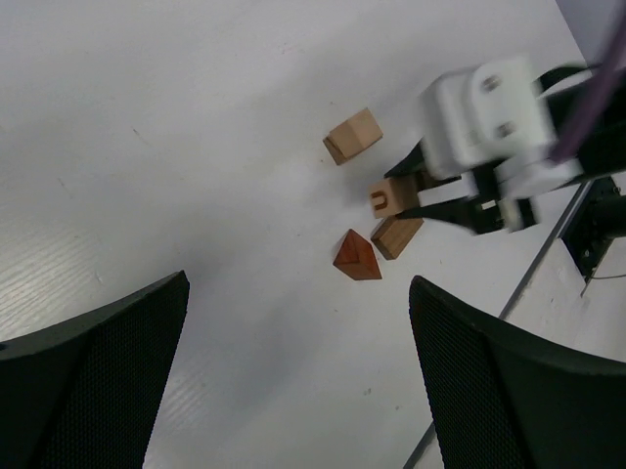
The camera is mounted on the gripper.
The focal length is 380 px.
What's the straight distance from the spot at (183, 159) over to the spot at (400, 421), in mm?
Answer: About 314 millimetres.
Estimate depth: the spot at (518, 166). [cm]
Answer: About 14.9 centimetres.
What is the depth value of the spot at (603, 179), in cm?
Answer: About 61.6 centimetres.
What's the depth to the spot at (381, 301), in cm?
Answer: About 38.0 centimetres.
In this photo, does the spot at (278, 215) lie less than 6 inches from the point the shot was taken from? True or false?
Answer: False.
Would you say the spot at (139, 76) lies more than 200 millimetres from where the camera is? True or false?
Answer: True.
